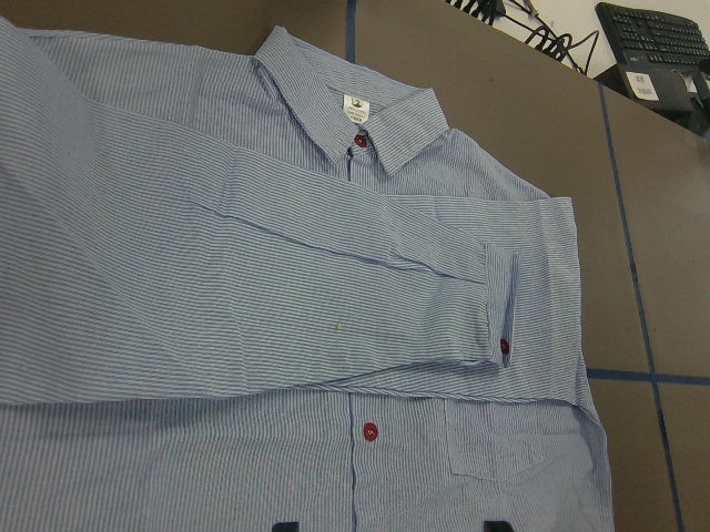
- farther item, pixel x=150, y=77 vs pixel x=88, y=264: pixel x=150, y=77
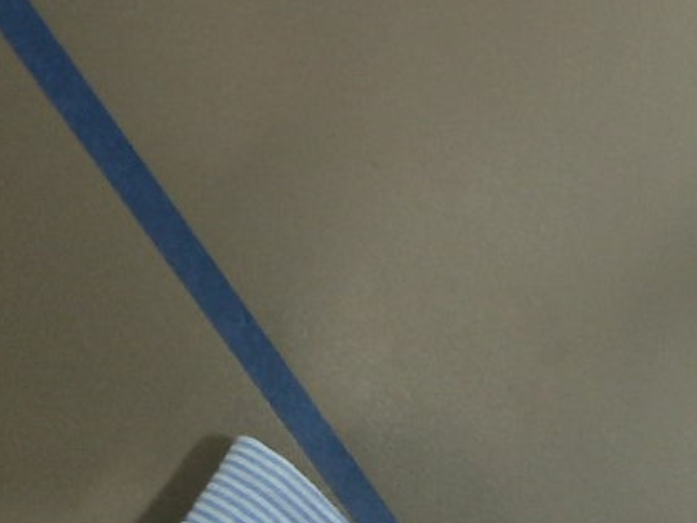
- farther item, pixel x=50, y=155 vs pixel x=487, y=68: pixel x=487, y=68
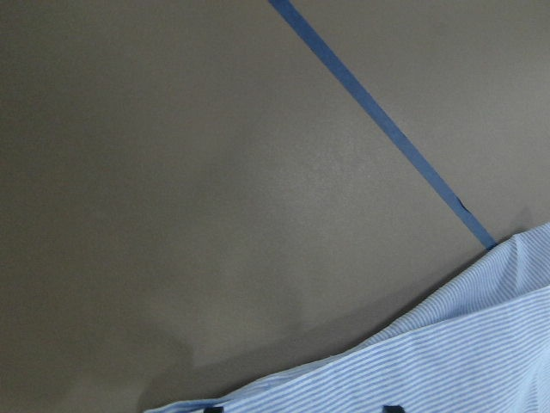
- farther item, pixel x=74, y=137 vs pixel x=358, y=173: pixel x=358, y=173
